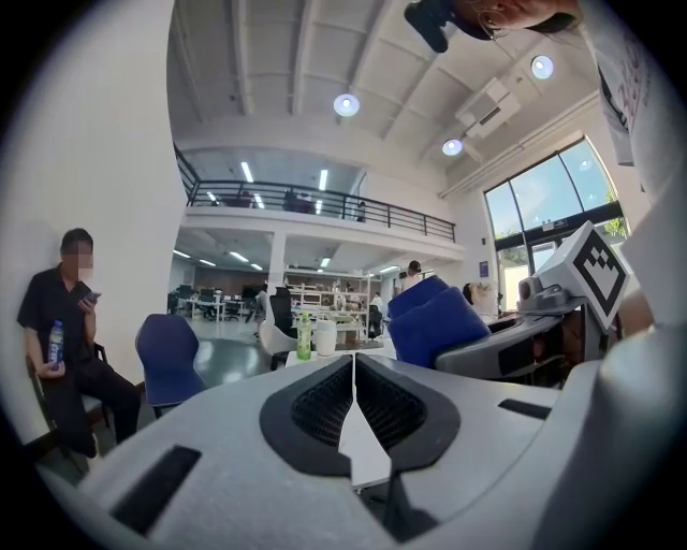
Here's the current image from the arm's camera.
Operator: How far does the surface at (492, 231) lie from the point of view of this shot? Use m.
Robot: I'd estimate 3.748 m.
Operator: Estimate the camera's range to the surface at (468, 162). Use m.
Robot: Somewhere near 4.087 m.
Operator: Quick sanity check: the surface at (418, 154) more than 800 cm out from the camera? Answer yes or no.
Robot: no
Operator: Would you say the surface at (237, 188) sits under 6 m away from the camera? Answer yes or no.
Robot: yes
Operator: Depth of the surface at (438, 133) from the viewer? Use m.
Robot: The depth is 3.739 m.
